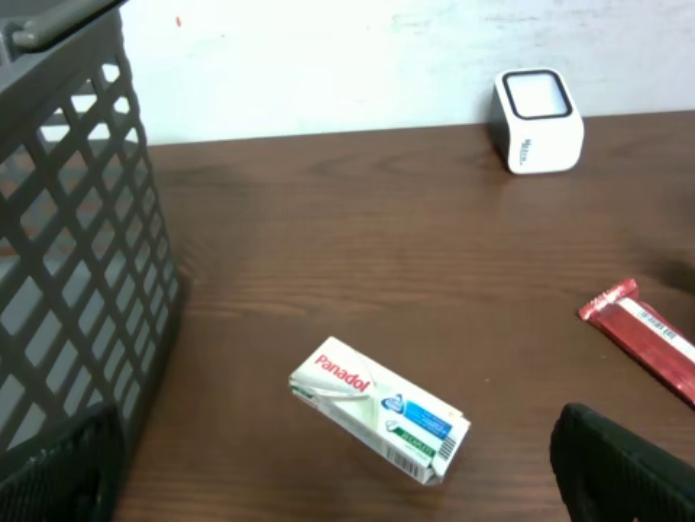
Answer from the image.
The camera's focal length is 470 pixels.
Of the two, the surface at (658, 106) and the surface at (281, 416), the farther is the surface at (658, 106).
Of the two, the surface at (374, 173) and the surface at (288, 247), the farther is the surface at (374, 173).
Of the two, the surface at (478, 74) and the surface at (310, 437), the farther is the surface at (478, 74).
Seen from the camera, the surface at (404, 180) lies at a depth of 23.1 in.
